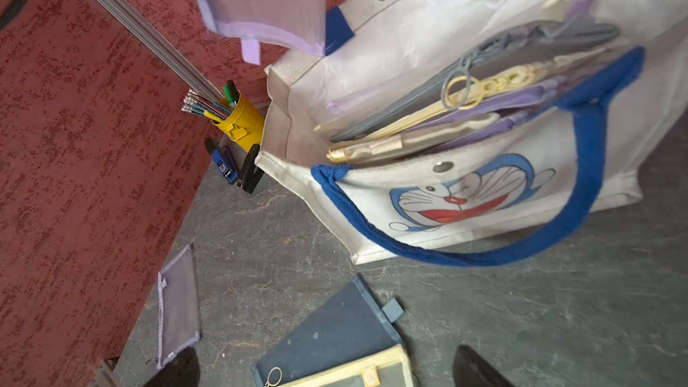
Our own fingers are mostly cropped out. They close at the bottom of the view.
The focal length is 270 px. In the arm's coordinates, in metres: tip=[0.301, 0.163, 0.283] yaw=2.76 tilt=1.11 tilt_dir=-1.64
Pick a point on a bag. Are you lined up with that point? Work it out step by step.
Bag: pixel (550, 171)
Spot straight below the gripper: (452, 386)
Gap right in the picture ≈ 0.124 m
Gap up in the picture ≈ 0.134 m
Picture right, in the arm's axes = (cos(yaw), sin(yaw)) = (cos(2.76), sin(2.76)) = (-0.928, 0.372)
Picture up, in the arm's axes = (-sin(yaw), cos(yaw)) = (-0.372, -0.928)
Move = gap right · picture right + gap up · picture up = 0.124 · (-0.928, 0.372) + 0.134 · (-0.372, -0.928) = (-0.165, -0.078) m
Target = tip + move = (0.301, 0.163) + (-0.165, -0.078) = (0.136, 0.085) m
Length of the move = √((-0.165)² + (-0.078)²) = 0.183 m
Lined up (within 0.02 m)? 0.183 ≥ 0.02, so no
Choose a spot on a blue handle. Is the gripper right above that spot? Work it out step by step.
Blue handle: pixel (587, 100)
Spot straight below the gripper: (452, 386)
Gap right in the picture ≈ 0.122 m
Gap up in the picture ≈ 0.108 m
Picture right, in the arm's axes = (cos(yaw), sin(yaw)) = (cos(2.76), sin(2.76)) = (-0.928, 0.372)
Picture up, in the arm's axes = (-sin(yaw), cos(yaw)) = (-0.372, -0.928)
Move = gap right · picture right + gap up · picture up = 0.122 · (-0.928, 0.372) + 0.108 · (-0.372, -0.928) = (-0.153, -0.055) m
Target = tip + move = (0.301, 0.163) + (-0.153, -0.055) = (0.148, 0.108) m
Length of the move = √((-0.153)² + (-0.055)²) = 0.163 m
Lined up (within 0.02 m)? 0.163 ≥ 0.02, so no
